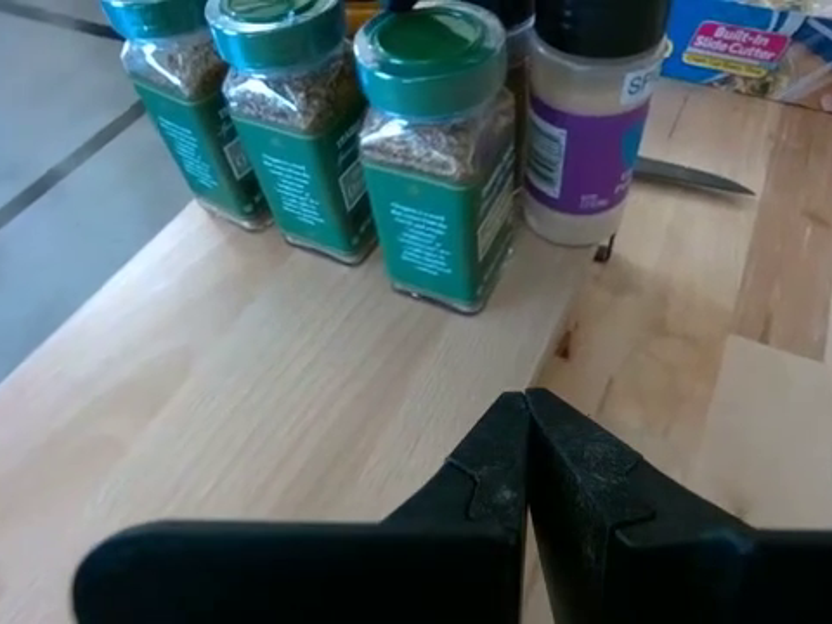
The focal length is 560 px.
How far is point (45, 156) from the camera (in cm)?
171.7
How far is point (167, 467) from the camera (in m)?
0.201
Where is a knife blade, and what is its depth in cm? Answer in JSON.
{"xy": [692, 175], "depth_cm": 33.5}
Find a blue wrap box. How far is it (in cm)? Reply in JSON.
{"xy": [810, 42], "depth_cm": 34.3}
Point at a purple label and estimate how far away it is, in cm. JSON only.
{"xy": [588, 130], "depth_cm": 20.2}
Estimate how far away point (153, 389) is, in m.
0.220
